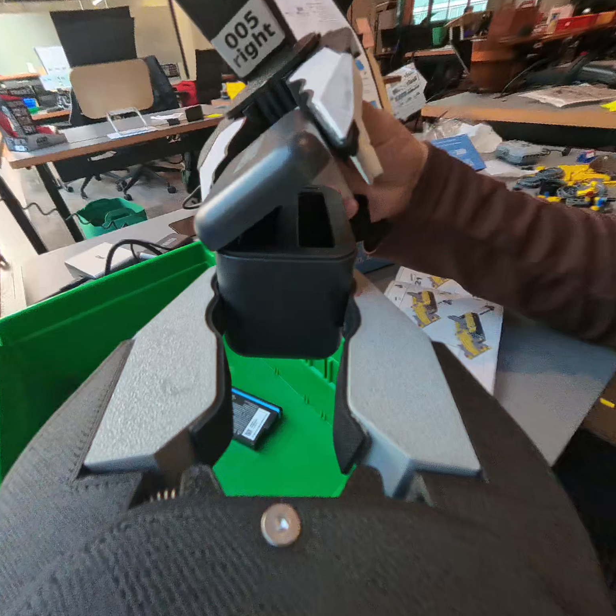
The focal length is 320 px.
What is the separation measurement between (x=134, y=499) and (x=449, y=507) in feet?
0.181

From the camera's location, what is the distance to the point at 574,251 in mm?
282

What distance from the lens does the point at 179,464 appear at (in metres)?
0.064

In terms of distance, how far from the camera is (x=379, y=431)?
70 millimetres

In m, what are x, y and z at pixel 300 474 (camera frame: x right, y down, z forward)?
(-0.008, 0.130, 0.256)

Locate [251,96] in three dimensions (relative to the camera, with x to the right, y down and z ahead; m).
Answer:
(-0.035, -0.126, 0.186)

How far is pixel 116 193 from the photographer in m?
2.952

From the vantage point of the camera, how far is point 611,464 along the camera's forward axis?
362 mm

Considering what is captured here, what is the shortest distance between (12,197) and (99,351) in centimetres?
183.6

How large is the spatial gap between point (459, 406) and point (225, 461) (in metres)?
0.240

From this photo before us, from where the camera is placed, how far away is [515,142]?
822 mm

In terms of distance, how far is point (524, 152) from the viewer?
0.771 metres

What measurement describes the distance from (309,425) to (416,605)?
25.3cm

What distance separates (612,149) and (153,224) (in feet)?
3.648

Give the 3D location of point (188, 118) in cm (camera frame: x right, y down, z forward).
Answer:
(-64.6, -101.6, 164.1)

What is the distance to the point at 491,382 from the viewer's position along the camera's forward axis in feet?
1.030

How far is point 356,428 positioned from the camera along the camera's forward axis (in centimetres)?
7.1
